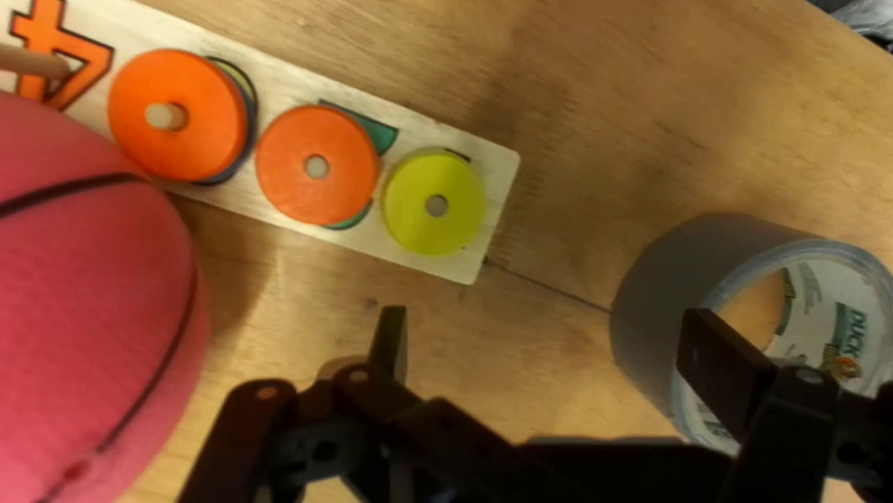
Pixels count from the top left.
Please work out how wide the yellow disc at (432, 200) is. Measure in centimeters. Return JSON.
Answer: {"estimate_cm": 3.5}
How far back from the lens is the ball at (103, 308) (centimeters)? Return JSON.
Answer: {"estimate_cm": 10.6}
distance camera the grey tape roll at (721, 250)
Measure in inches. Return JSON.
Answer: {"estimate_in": 7.4}
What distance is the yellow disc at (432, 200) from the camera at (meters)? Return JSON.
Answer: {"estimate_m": 0.175}
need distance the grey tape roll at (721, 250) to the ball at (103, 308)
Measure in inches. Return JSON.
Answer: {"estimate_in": 7.5}
